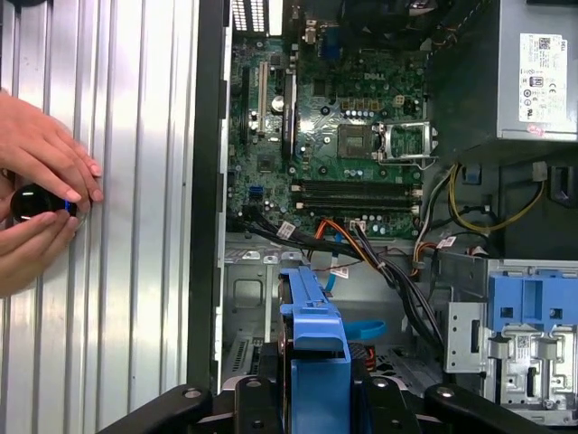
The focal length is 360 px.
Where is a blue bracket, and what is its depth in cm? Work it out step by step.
Position in the image: (320, 379)
Edge pixels: (293, 353), (348, 347)
Span in the image = √((348 - 293)² + (353 - 347)²) = 55 px
Actual span ≈ 2.0 cm
Depth = focal length · actual span / span in the image = 360 · 2.0 / 55 = 13.1 cm
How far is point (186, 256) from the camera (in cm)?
46.0
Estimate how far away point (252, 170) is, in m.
0.44
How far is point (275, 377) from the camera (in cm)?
11.7
